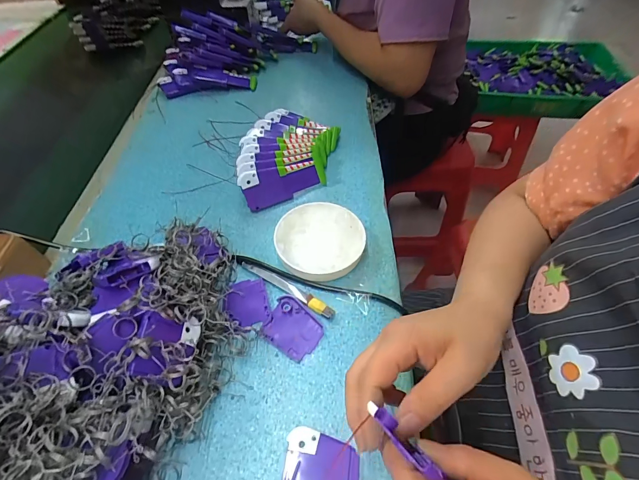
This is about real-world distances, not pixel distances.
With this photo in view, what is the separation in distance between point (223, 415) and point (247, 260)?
16.4cm

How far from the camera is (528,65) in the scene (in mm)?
1108

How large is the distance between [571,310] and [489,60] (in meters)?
1.195

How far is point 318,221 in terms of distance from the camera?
1.350ft

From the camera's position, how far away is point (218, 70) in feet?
2.055

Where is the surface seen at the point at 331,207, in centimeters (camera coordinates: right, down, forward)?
(1.5, -4.2, 42.3)

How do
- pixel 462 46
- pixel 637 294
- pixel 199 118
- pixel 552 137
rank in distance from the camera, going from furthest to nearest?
pixel 552 137 → pixel 462 46 → pixel 199 118 → pixel 637 294

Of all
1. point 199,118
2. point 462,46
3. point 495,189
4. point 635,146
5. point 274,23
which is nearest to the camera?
point 635,146

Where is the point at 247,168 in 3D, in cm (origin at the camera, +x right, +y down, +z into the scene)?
(-9.6, -9.6, 44.0)

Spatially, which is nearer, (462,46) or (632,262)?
(632,262)

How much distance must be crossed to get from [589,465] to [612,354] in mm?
70

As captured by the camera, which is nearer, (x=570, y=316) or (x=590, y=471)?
(x=590, y=471)

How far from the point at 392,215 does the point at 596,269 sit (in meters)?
1.191

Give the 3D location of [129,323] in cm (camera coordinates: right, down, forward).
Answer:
(-16.4, 7.3, 28.6)

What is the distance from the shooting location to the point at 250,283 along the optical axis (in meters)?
0.384

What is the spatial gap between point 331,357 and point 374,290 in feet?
0.292

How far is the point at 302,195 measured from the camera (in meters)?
0.467

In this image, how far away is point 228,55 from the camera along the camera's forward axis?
639mm

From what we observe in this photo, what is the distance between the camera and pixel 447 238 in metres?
1.071

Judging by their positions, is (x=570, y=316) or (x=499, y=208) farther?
(x=499, y=208)

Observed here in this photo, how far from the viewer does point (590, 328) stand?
0.226 metres

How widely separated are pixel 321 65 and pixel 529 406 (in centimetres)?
69.8

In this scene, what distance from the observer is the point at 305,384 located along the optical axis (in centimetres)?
32.0
